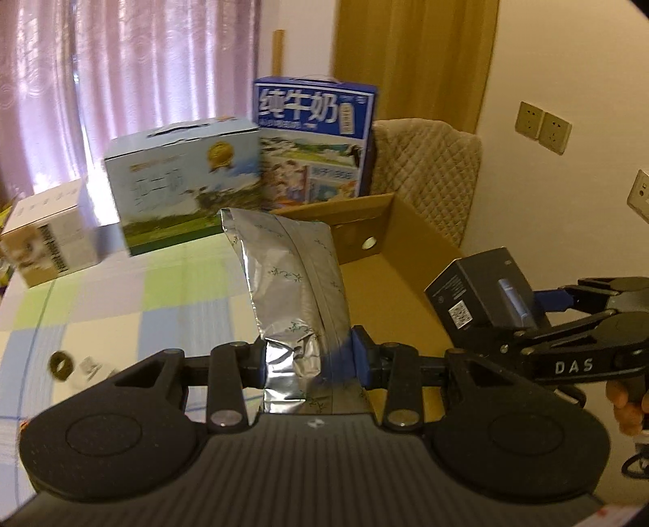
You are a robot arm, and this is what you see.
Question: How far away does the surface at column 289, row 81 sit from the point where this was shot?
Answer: 48.2 cm

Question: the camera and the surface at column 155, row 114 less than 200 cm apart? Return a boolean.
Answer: True

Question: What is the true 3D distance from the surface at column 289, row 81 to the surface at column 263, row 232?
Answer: 45.2 cm

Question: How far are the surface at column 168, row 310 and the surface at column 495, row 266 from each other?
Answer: 43.1 cm

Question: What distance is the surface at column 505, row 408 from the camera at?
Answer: 5.6 cm

